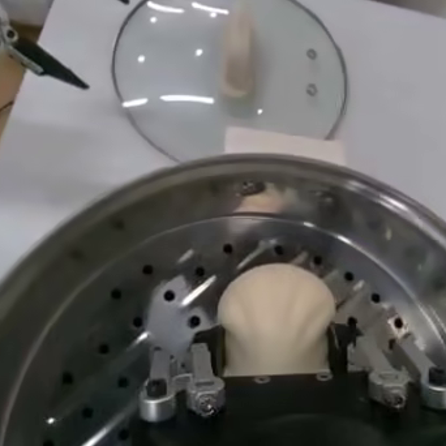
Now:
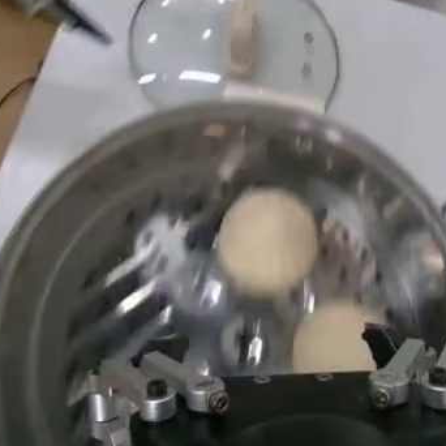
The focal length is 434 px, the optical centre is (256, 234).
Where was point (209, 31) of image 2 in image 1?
[200, 51]
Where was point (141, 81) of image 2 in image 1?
[129, 105]
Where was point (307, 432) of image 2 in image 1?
on the gripper
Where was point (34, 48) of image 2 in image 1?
[17, 70]
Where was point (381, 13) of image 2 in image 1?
[388, 23]
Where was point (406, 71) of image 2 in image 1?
[419, 85]
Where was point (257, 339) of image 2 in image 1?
hidden
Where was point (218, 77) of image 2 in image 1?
[213, 100]
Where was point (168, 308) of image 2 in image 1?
hidden
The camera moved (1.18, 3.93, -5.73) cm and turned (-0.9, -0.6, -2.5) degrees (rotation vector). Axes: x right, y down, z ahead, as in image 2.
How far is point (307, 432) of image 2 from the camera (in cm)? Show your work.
Match in image 1: it moves with the camera, so can't triangulate
Estimated depth ≈ 13.1 cm
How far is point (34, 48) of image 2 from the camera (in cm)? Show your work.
Match in image 1: (17, 70)
Lens distortion: small
With the camera's turn undone = (17, 70) rotated by (0.9, 0.6, 2.5) degrees = (29, 53)
Shift in x = 29 - 34 = -5 px, too small to triangulate
Estimated depth ≈ 139.2 cm
